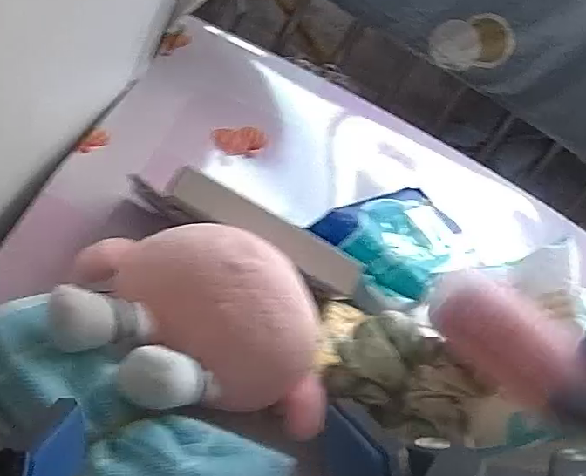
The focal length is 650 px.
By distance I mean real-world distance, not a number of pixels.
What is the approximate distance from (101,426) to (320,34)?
1510mm

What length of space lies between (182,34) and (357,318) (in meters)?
0.36

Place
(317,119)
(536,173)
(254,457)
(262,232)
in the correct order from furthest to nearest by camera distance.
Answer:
(536,173) > (317,119) > (262,232) > (254,457)

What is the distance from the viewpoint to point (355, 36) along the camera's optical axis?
1.59 m

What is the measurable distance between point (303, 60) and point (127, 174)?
1319 mm

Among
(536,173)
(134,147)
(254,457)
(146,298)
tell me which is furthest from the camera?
(536,173)

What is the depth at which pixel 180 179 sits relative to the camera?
0.34 m

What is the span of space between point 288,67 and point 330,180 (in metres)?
0.17

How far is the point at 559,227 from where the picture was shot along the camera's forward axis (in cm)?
65.5

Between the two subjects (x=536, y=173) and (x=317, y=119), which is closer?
(x=317, y=119)

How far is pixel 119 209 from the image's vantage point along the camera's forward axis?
38.6 centimetres

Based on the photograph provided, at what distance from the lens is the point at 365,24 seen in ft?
4.96

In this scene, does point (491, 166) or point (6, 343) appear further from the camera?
point (491, 166)

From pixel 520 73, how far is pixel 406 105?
324 millimetres

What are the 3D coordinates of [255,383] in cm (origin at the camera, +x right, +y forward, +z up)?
(-1.6, 28.4, -6.4)

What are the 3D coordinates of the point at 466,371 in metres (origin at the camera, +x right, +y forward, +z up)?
(0.082, 0.294, -0.062)

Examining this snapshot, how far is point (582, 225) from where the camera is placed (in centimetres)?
168.0

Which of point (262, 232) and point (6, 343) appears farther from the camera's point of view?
point (262, 232)

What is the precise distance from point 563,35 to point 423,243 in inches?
47.37

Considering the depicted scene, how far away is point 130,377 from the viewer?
0.787ft

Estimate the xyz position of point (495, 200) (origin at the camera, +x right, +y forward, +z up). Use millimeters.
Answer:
(202, 626, 38)

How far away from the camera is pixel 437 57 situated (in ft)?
4.93

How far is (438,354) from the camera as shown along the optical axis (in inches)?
11.88
